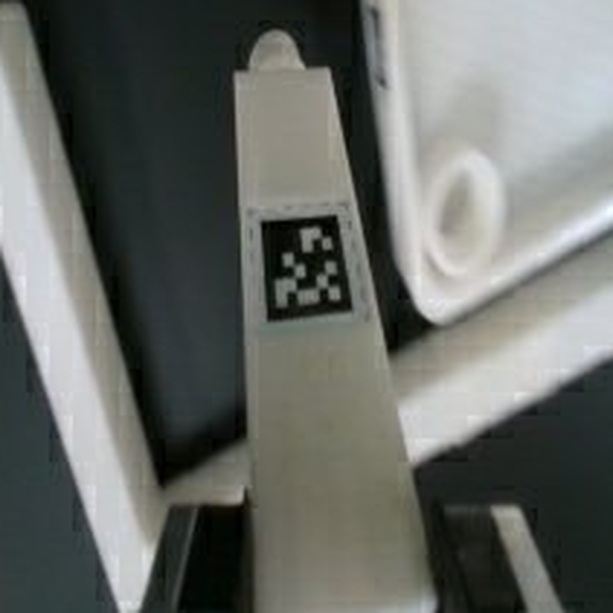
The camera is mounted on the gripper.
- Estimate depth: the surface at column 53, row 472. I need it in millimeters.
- 242mm
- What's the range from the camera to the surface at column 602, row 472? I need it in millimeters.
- 278mm
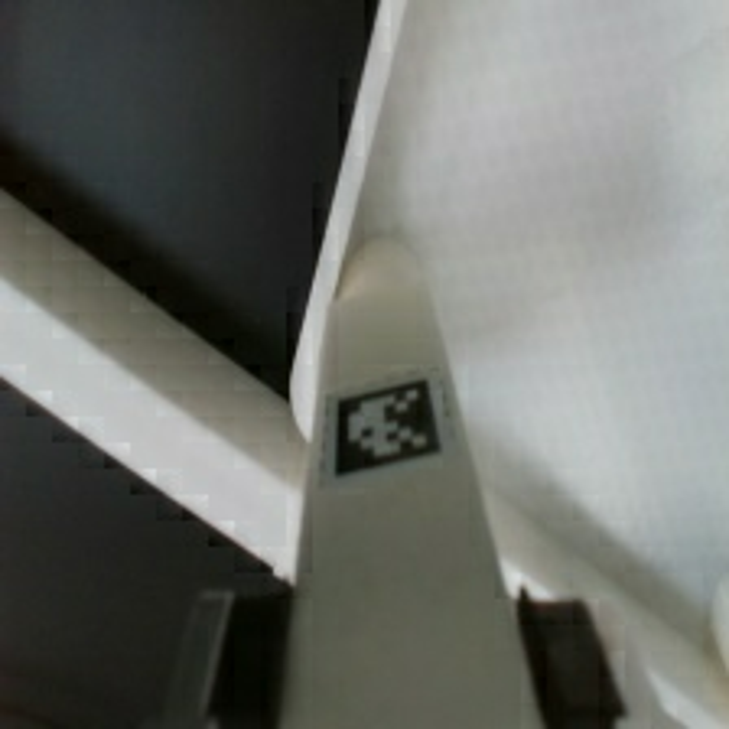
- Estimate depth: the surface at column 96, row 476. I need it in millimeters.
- 213mm
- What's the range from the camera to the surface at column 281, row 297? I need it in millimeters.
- 190mm
